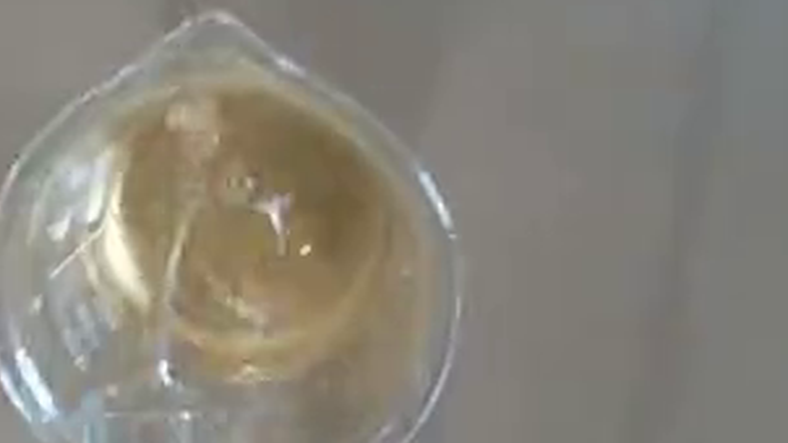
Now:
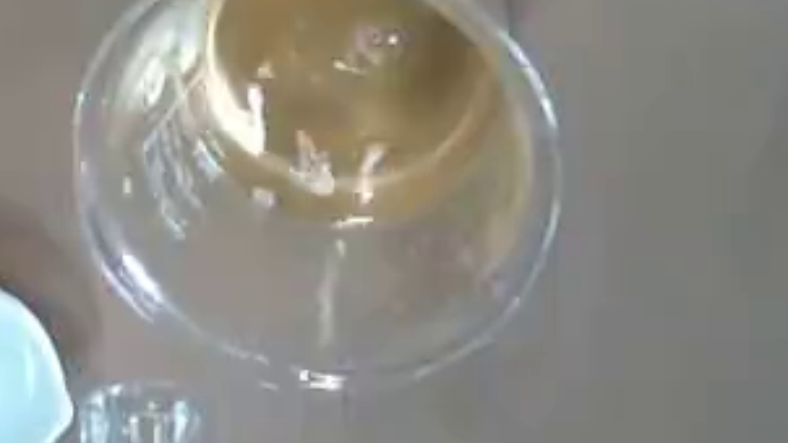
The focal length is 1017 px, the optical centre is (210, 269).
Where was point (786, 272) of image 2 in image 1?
[655, 442]
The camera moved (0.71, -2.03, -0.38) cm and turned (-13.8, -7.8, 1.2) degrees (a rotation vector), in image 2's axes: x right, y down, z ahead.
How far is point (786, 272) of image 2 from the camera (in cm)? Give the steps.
Match in image 1: (655, 442)
Lens distortion: small
Corrected for the turn = (655, 442) rotated by (13.8, 7.8, -1.2) degrees = (827, 187)
Disparity in y = 187 - 272 = -85 px
Pixels from centre = 187 - 269 = -82 px
Depth = (focal length * move down - pixels from centre * move ahead) / disparity = (1017 * (-2.03) - (-82) * (-0.38)) / (-85) = (-2064.51 - 31.16) / (-85) = -2095.67 / (-85) = 24.7 cm
